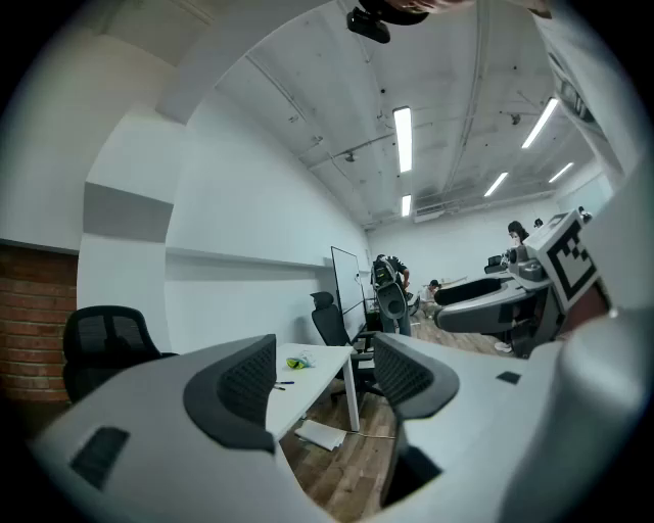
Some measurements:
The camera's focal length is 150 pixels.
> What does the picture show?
A fisheye view of a white-walled workspace with a white table, black office chairs, a whiteboard, robotic equipment and a few people in the background.
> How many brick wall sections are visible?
There is one brick wall section, on the left.
> Find the distance between the pens at pixel (289, 382) and the point at (332, 343). Give it in meters.
0.73
> The point at pixel (299, 363) — depth? Give it in meters.
0.76
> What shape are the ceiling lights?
They are long, thin rectangles.
> Depth ordering question: the point at (378, 130) in front of the pens at pixel (289, 382) relative to the camera?
no
